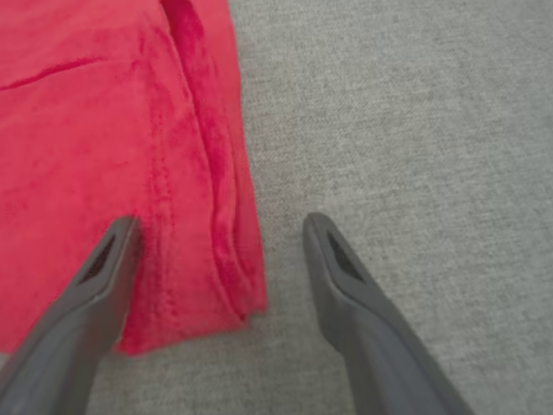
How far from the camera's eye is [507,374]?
90 mm

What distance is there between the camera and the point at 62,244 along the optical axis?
103 mm

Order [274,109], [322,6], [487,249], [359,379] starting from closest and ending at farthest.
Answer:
[359,379] < [487,249] < [274,109] < [322,6]

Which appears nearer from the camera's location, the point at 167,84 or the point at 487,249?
the point at 487,249

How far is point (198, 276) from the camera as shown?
0.099m

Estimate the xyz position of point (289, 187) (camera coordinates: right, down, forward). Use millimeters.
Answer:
(3, -5, 111)

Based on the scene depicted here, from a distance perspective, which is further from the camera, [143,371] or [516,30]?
[516,30]

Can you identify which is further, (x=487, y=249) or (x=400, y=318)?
(x=487, y=249)

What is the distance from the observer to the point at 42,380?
0.203ft

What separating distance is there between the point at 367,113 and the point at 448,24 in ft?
0.164

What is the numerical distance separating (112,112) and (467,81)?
0.110m

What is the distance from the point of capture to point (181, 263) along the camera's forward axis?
10.1cm

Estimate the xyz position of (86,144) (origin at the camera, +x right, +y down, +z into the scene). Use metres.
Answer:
(-0.057, -0.019, 0.119)

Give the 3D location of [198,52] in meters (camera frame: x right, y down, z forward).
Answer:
(-0.026, -0.051, 0.134)

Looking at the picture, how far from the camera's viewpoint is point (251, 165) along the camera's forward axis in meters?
0.114

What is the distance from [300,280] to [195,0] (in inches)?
4.46

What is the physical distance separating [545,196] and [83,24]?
6.20 inches

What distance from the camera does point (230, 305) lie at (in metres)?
0.096

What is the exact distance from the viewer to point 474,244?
0.104 m

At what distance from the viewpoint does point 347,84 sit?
12.9 cm

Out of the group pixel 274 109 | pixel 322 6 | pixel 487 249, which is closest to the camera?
pixel 487 249

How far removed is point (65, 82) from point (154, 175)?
0.169 ft
